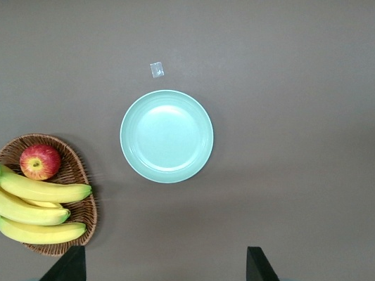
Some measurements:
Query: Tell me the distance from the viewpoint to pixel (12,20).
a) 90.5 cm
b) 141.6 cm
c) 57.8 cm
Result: c
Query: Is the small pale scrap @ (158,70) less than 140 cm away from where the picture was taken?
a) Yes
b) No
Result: a
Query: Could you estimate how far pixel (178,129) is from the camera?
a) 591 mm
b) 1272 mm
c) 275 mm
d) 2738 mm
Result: a
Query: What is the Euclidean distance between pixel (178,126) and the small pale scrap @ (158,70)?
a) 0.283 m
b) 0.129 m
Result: b
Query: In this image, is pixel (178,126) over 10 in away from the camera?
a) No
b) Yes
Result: b
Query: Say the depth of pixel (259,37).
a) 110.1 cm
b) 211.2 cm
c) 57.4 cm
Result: c
